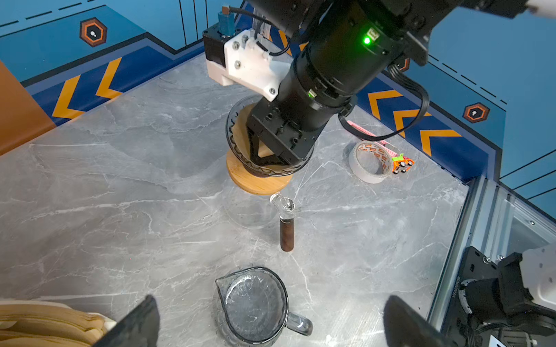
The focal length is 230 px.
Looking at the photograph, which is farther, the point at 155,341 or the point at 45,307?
the point at 45,307

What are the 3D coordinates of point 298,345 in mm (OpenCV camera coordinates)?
(30, 239, 341)

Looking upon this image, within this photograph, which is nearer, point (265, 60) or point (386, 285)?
point (265, 60)

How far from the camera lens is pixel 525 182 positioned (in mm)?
549

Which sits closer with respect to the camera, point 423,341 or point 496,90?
point 423,341

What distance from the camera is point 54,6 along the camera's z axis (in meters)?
0.35

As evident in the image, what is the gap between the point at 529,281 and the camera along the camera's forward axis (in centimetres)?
30.4

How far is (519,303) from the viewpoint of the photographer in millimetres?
314

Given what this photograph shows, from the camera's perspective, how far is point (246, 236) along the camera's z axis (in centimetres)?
40.2

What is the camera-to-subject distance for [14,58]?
1.138 ft

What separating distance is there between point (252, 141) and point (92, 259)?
0.979 feet

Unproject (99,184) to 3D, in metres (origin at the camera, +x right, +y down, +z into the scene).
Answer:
(-0.308, 0.017, 0.392)

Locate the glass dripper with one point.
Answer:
(233, 132)

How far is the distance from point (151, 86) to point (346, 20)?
501 mm

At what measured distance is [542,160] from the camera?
20.02 inches

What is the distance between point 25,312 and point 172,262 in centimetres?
15.9

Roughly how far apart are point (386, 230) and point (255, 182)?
0.30m

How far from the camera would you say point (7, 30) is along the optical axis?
0.33 metres
